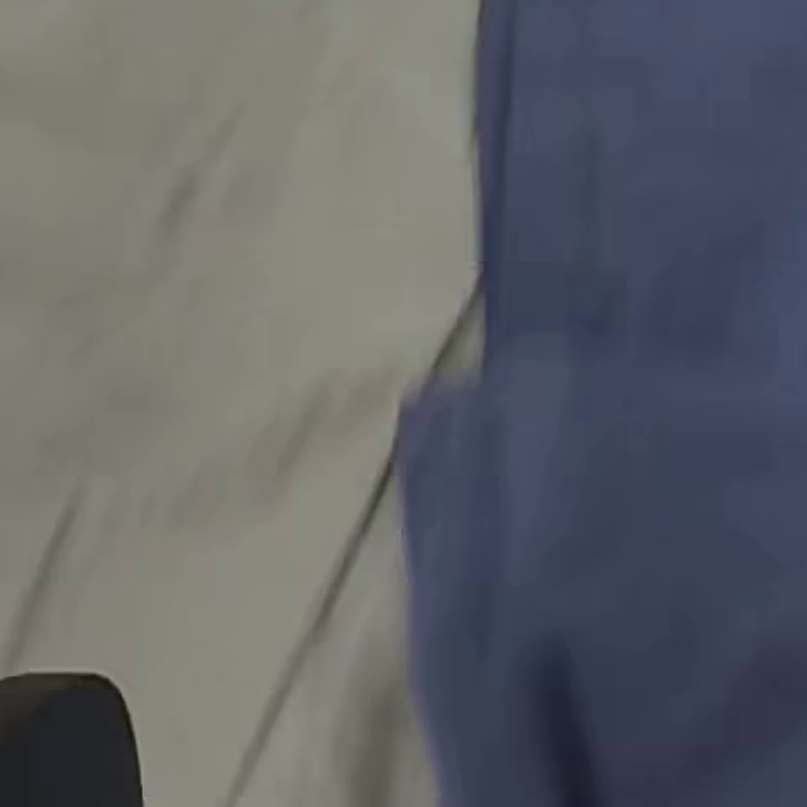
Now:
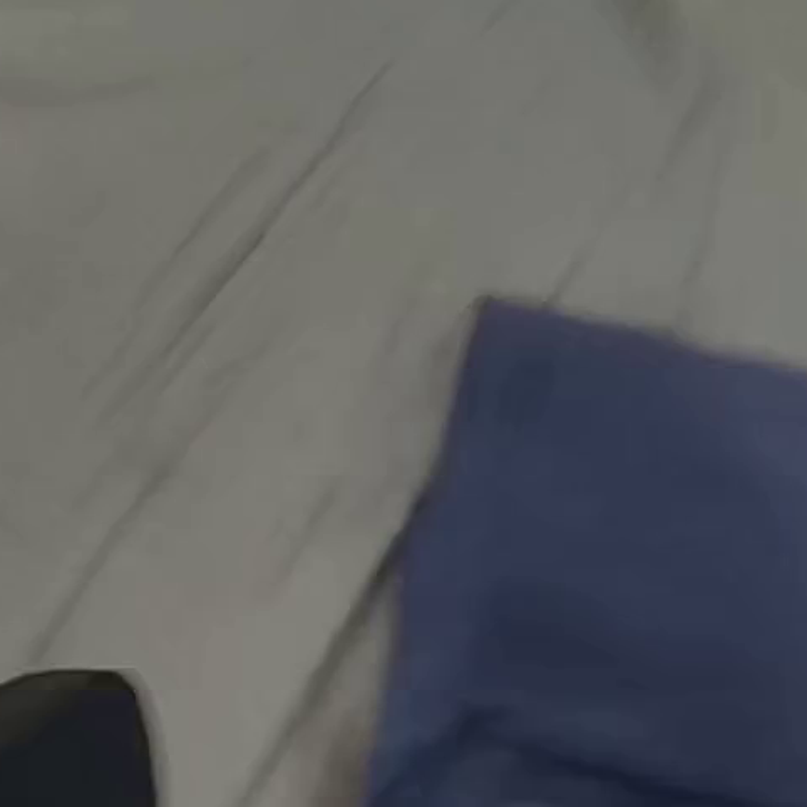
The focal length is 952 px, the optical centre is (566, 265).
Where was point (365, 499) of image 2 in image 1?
[364, 392]
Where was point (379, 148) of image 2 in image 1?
[350, 26]
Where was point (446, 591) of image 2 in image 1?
[465, 481]
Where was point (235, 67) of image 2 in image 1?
out of view
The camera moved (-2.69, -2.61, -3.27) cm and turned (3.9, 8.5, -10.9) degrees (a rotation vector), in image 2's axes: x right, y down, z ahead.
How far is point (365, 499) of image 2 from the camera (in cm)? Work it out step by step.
Match in image 1: (364, 392)
Lens distortion: small
With the camera's turn undone = (364, 392) rotated by (-3.9, -8.5, 10.9) degrees = (180, 409)
Parallax in x = 180 - 365 = -185 px
Pixels from centre = 180 - 566 = -386 px
Depth = (focal length * move right - pixels from centre * move ahead) / parallax = (952 * (-2.69) - (-386) * (-3.27)) / (-185) = (-2560.88 - 1262.22) / (-185) = -3823.1 / (-185) = 20.7 cm
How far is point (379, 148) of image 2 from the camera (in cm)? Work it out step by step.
Match in image 1: (350, 26)
Lens distortion: too large to triangulate
Estimated depth ~ 27.0 cm
